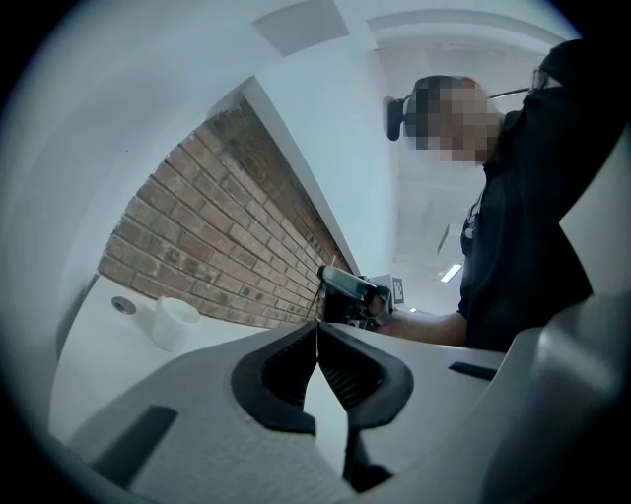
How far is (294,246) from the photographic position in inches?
30.92

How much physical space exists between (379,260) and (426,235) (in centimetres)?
184.7

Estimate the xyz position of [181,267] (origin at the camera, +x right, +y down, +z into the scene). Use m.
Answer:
(-0.418, 0.055, 0.373)

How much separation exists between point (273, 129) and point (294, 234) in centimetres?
48.4

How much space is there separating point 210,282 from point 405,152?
8.631ft

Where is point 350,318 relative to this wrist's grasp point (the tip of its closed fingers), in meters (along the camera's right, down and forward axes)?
(0.055, 0.070, 0.140)

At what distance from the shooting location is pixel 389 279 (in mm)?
257

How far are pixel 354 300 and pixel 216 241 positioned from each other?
1.555ft

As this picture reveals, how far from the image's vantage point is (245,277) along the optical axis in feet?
1.909

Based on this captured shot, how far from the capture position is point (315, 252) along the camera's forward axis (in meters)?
0.958

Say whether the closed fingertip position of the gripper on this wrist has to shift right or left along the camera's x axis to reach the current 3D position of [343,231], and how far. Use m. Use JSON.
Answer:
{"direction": "right", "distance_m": 0.159}

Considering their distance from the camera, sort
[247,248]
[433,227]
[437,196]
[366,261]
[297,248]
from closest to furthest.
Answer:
[247,248]
[297,248]
[366,261]
[437,196]
[433,227]

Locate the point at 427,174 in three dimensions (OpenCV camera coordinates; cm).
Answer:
(173.5, -117.0, 184.8)

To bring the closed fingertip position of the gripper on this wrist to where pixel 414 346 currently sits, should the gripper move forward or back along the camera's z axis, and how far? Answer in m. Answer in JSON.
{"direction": "back", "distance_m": 0.051}

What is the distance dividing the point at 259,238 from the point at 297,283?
0.386 metres

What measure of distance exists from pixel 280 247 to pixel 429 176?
2.523 meters

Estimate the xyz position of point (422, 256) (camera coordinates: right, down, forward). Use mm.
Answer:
(2874, 178, 3508)

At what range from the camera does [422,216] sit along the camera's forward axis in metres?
2.560

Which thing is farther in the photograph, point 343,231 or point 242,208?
point 343,231

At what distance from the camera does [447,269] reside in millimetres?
3275

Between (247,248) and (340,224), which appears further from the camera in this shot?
(340,224)

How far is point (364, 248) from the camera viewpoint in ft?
4.284

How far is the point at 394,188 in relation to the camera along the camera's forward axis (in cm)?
206.2

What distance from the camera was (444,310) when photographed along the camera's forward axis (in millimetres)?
3617

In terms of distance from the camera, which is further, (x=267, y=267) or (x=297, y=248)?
(x=297, y=248)

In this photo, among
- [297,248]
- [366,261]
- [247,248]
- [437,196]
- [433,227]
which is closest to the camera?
[247,248]

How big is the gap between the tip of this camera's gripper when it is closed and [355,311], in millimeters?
164
